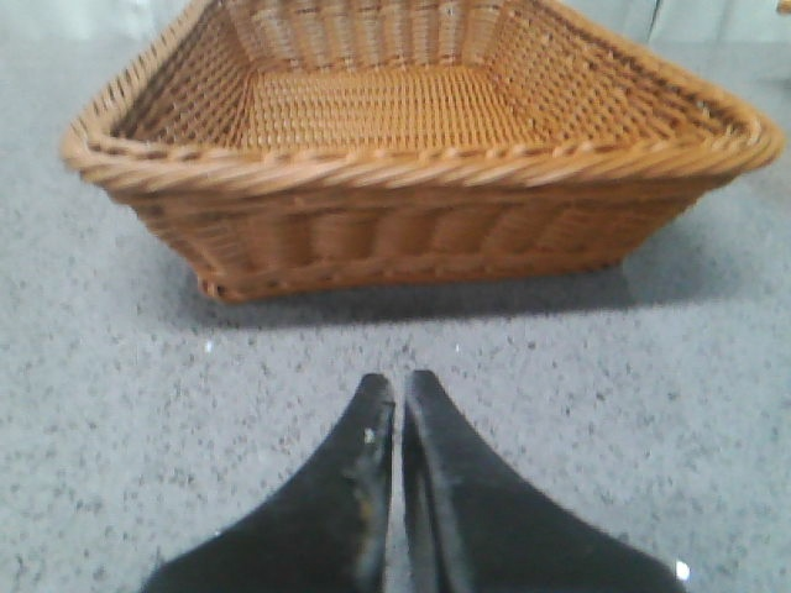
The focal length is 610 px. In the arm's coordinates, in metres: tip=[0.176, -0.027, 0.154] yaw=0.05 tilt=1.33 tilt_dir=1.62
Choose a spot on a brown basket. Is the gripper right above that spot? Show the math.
Brown basket: at (410, 138)
Where the gripper would land: (383, 590)
Gap right in the picture ≈ 0.011 m
Gap up in the picture ≈ 0.267 m
Picture right, in the arm's axes = (cos(yaw), sin(yaw)) = (cos(0.05), sin(0.05)) = (0.999, 0.050)
Picture up, in the arm's axes = (-sin(yaw), cos(yaw)) = (-0.050, 0.999)
Move = gap right × picture right + gap up × picture up = 0.011 × (0.999, 0.050) + 0.267 × (-0.050, 0.999) = (-0.002, 0.267) m
New position = tip + move = (0.176, -0.027) + (-0.002, 0.267) = (0.174, 0.240) m
Distance to move = √((-0.002)² + 0.267²) = 0.267 m
Lined up (within 0.02 m)? 0.267 ≥ 0.02, so no
